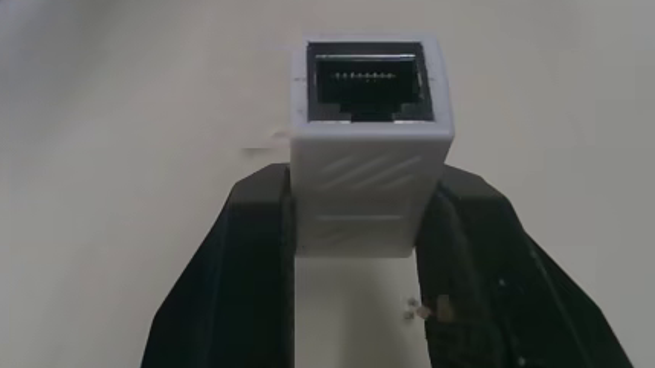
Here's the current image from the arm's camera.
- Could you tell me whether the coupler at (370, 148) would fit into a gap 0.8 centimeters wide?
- No
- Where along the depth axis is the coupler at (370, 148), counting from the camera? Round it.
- It's about 8 centimeters away.
